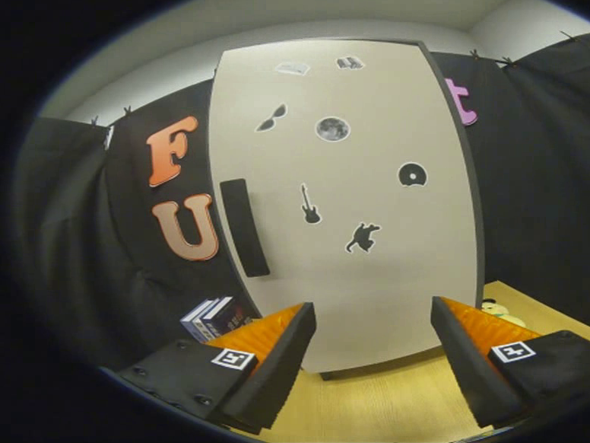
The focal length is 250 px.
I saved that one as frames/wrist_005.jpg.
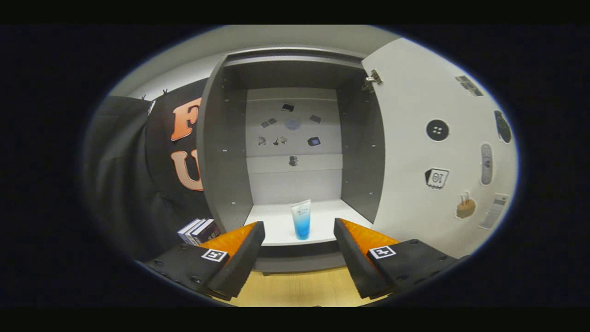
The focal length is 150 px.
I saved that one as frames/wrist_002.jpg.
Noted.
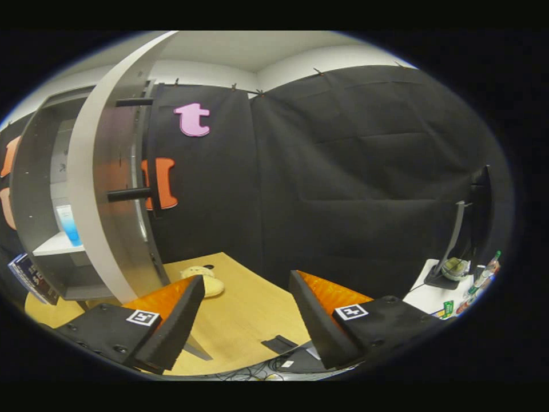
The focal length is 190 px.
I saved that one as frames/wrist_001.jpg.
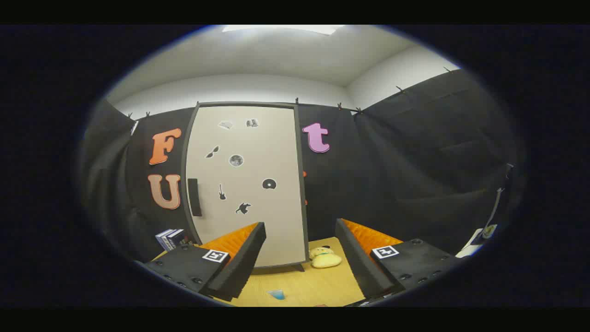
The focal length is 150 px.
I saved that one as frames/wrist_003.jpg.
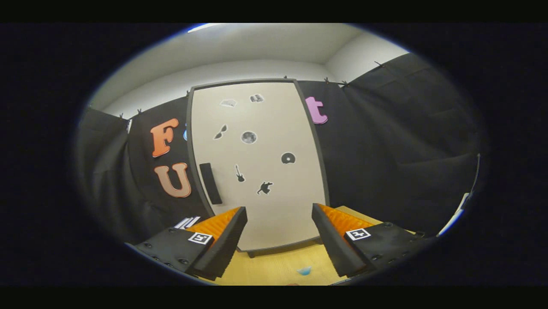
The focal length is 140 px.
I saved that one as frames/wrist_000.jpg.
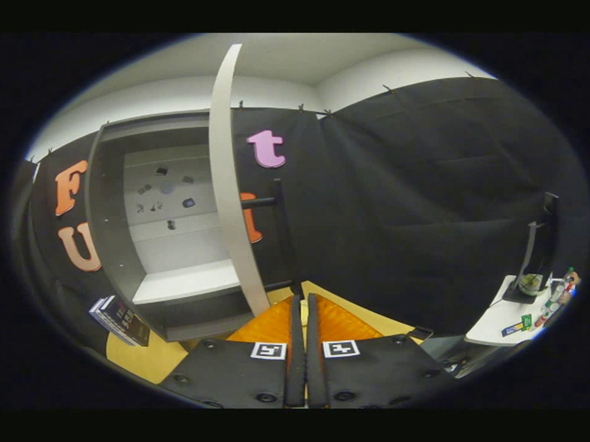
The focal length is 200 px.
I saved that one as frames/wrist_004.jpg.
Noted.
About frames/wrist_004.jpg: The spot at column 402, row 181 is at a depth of ninety-six centimetres.
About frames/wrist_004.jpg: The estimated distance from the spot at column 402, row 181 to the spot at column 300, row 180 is sixty centimetres.
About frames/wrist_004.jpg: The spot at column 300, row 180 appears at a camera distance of one hundred twenty-two centimetres.
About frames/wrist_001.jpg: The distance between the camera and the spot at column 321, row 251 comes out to one hundred centimetres.
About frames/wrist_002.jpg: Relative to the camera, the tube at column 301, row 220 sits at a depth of thirty-one centimetres.
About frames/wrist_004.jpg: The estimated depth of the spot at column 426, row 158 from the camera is eighty-three centimetres.
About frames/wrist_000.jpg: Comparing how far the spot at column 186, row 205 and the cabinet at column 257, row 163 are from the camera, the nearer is the cabinet at column 257, row 163.
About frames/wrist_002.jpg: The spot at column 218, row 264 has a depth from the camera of six centimetres.
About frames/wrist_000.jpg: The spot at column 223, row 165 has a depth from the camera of thirty-eight centimetres.
